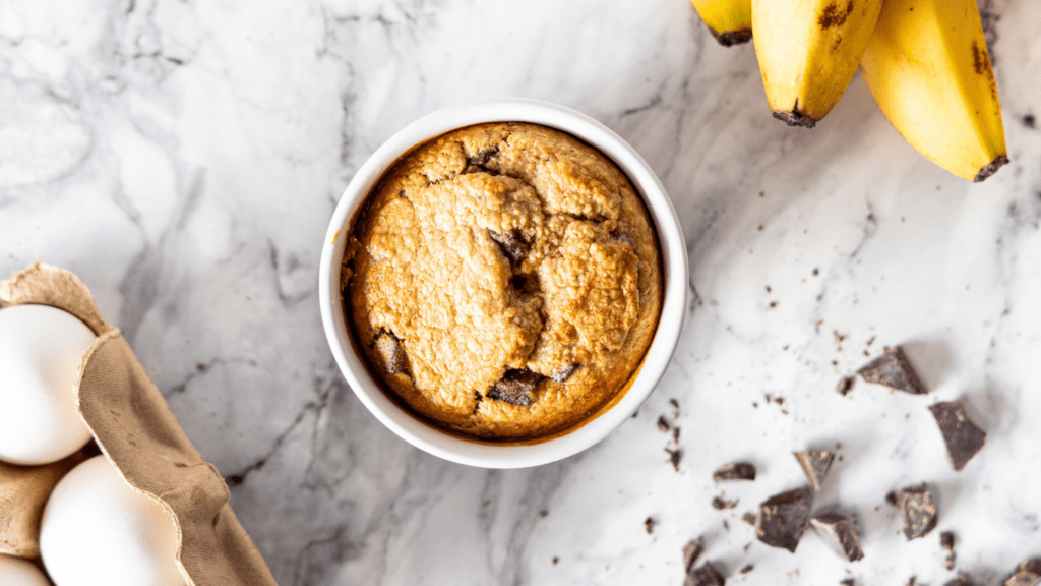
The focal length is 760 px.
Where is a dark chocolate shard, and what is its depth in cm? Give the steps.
Location: (958, 431)
Endpoints: (945, 403), (970, 459)
Apparent size = sqrt((970 - 945)^2 + (459 - 403)^2) = 61 px
Physical size: about 2.0 cm
Depth = focal length * physical size / apparent size = 760 * 2.0 / 61 = 24.9 cm
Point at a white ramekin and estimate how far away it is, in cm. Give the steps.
Location: (653, 354)
Endpoints: (409, 443), (600, 123)
Apparent size = sqrt((600 - 409)^2 + (443 - 123)^2) = 373 px
Physical size: about 9.5 cm
Depth = focal length * physical size / apparent size = 760 * 9.5 / 373 = 19.4 cm
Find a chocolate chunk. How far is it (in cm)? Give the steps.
Location: (894, 372)
Endpoints: (868, 363), (927, 389)
Apparent size = sqrt((927 - 868)^2 + (389 - 363)^2) = 64 px
Physical size: about 2.1 cm
Depth = focal length * physical size / apparent size = 760 * 2.1 / 64 = 24.9 cm
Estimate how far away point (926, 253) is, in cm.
24.7
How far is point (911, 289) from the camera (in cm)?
24.8
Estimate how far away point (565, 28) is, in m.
0.233
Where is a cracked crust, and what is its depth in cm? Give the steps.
Location: (505, 280)
Endpoints: (392, 167), (614, 395)
Apparent size = sqrt((614 - 392)^2 + (395 - 167)^2) = 318 px
Physical size: about 8.0 cm
Depth = focal length * physical size / apparent size = 760 * 8.0 / 318 = 19.1 cm
